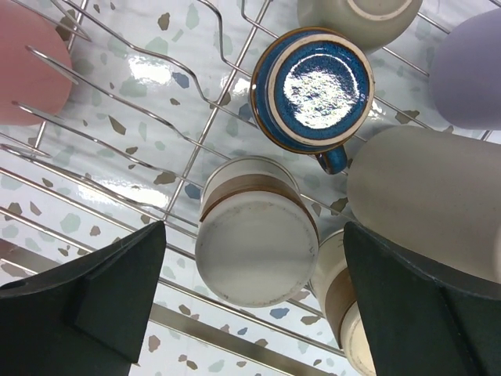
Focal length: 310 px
Query: Please tell me the depth of the rack at (28, 154) as seen from the camera. Round it. Use a full sentence.
Result: The range from the camera to the rack at (28, 154) is 0.25 m.
Query: How far are the pincers' tips from the pink cup at (30, 82)? Round it. Use a full sentence.
Result: From the end effector fingertips to the pink cup at (30, 82) it is 0.15 m.
Query: How far is the rack at (28, 154) displaced sideways from the gripper fingers? Round it. Use a full sentence.
Result: Measured sideways from the fingers, the position of the rack at (28, 154) is 0.19 m to the left.
